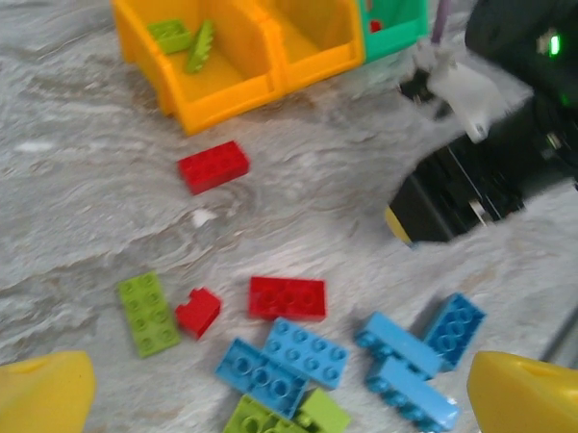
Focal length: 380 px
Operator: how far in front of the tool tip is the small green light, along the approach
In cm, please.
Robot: 10.8 cm.
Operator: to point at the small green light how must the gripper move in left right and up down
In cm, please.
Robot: 11.5 cm to the right, 7.5 cm up.
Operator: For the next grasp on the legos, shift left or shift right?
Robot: Right.
